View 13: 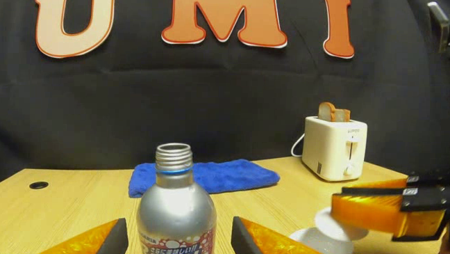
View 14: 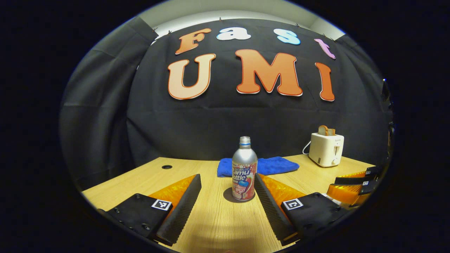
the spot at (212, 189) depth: 28.8 cm
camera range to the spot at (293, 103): 51.5 cm
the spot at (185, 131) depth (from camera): 53.7 cm
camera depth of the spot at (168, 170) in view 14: 39.9 cm
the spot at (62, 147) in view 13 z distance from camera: 48.4 cm
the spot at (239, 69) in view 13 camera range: 60.2 cm
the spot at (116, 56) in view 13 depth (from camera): 47.7 cm
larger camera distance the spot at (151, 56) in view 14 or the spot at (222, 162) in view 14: The spot at (151, 56) in view 14
